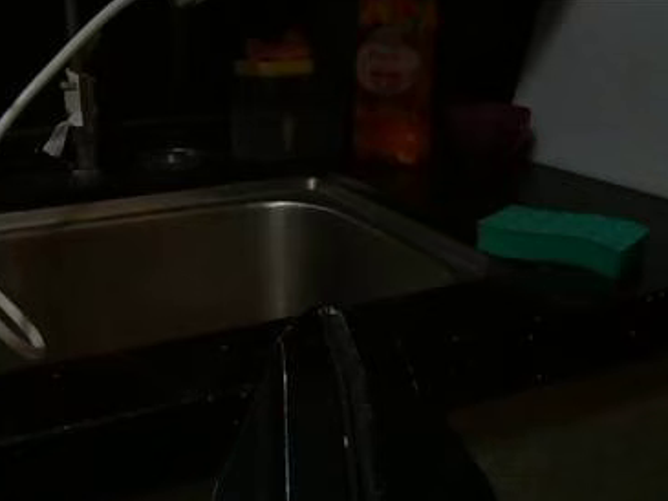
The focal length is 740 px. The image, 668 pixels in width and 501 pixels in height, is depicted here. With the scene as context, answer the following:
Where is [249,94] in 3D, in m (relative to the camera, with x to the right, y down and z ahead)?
(-0.102, -0.188, 0.870)

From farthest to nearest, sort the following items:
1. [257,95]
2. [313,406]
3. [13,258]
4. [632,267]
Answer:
[257,95], [13,258], [632,267], [313,406]

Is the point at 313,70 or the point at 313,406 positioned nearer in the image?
the point at 313,406

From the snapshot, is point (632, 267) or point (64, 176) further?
point (64, 176)

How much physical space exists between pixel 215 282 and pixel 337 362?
0.770 m

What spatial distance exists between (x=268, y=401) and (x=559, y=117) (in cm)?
84.2

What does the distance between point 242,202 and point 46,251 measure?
0.225 m

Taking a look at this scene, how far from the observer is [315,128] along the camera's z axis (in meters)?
0.907

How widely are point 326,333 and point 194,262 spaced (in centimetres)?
75.3

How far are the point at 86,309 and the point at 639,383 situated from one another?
54.1 cm

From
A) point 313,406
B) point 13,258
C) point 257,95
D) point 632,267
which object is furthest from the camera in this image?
point 257,95

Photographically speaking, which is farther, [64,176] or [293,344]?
[64,176]

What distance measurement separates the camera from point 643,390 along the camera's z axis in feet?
1.894

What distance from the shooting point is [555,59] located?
88.0 cm

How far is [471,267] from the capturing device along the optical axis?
2.117 ft

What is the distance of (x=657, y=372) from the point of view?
0.578 metres

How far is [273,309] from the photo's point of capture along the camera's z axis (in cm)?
86.9

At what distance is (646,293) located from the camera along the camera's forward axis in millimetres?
523

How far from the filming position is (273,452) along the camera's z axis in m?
0.077

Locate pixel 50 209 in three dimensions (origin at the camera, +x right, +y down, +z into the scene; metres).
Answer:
(-0.304, -0.044, 0.765)

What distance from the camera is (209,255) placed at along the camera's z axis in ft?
2.737

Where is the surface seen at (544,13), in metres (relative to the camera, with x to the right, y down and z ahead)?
(0.251, -0.286, 0.900)

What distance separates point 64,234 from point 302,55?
1.150 feet
